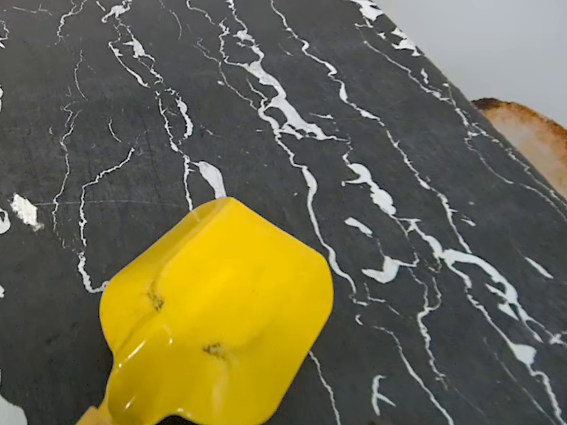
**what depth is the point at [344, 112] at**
approximately 0.265 m

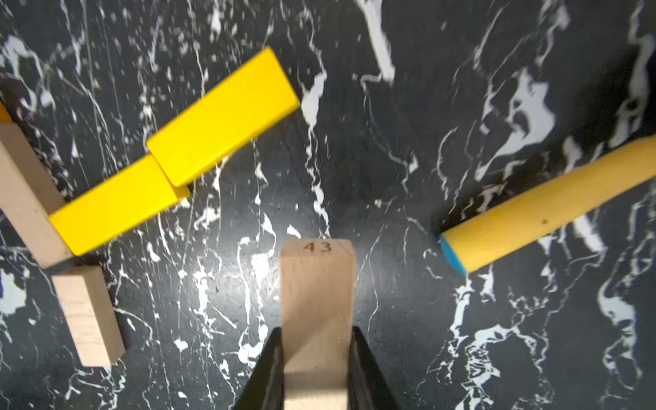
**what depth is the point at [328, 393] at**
approximately 0.082 m

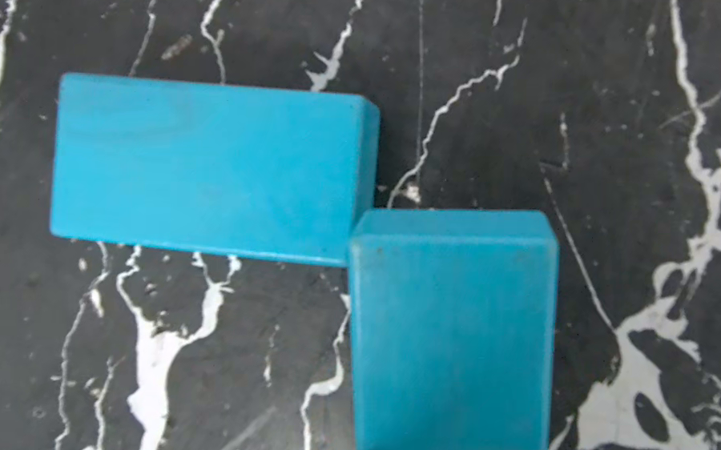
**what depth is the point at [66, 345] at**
approximately 0.133 m

